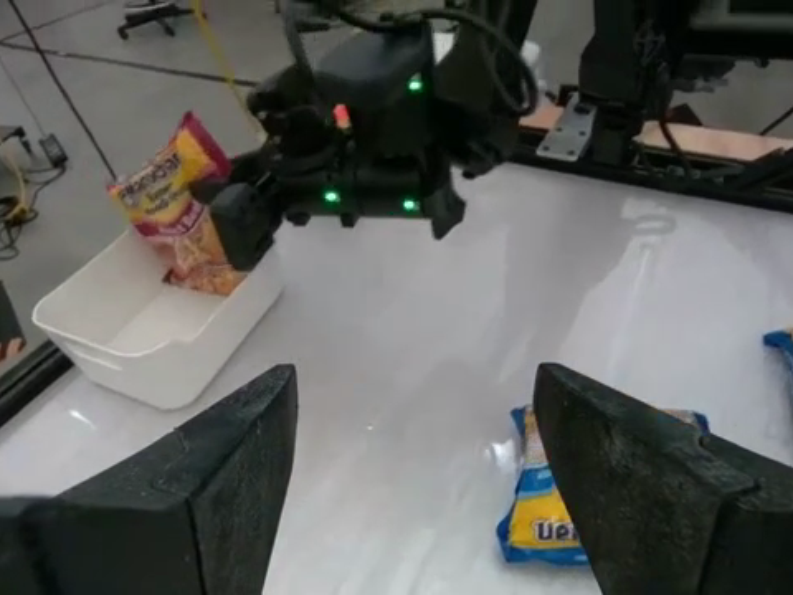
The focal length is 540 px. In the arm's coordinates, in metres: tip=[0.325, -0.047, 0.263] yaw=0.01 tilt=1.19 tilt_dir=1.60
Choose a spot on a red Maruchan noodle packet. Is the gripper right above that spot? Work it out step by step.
Red Maruchan noodle packet: at (170, 217)
Spot straight below the gripper: below the picture
Gap right in the picture ≈ -0.200 m
Gap up in the picture ≈ 0.337 m
Picture right, in the arm's axes = (cos(yaw), sin(yaw)) = (cos(0.01), sin(0.01)) = (1.000, 0.010)
Picture up, in the arm's axes = (-sin(yaw), cos(yaw)) = (-0.010, 1.000)
Move = gap right × picture right + gap up × picture up = -0.200 × (1.000, 0.010) + 0.337 × (-0.010, 1.000) = (-0.203, 0.335) m
Goal = tip + move = (0.325, -0.047) + (-0.203, 0.335) = (0.122, 0.288) m
Distance to move = √((-0.203)² + 0.335²) = 0.392 m
Lined up (within 0.02 m)? 0.392 ≥ 0.02, so no
